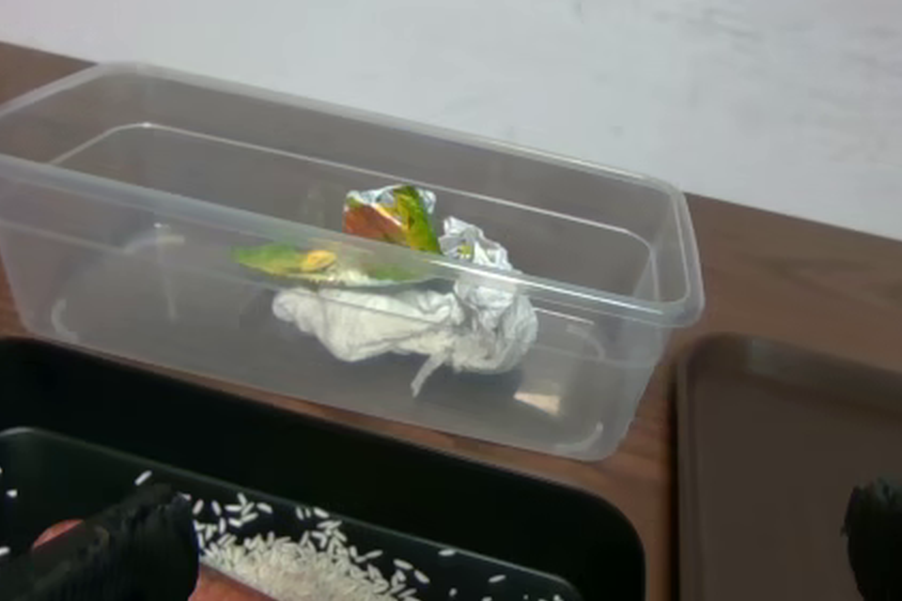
Measured only along the gripper's pointing direction, how far away from the fingertips is the brown serving tray seen at (x=804, y=422)? In cm, please. Digits only. -> 23.8
Does reaching the brown serving tray seen at (x=804, y=422) mean moving the hand left or right? -> right
For alignment with the black tray seen at (x=30, y=409), what lateral step should the arm take? In cm, please. Digits only. Positive means right. -> -20.0
Project the fingertip-to-black tray seen at (x=30, y=409) vector onto the approach axis: how long is it? In cm, please. Digits only. -> 15.8
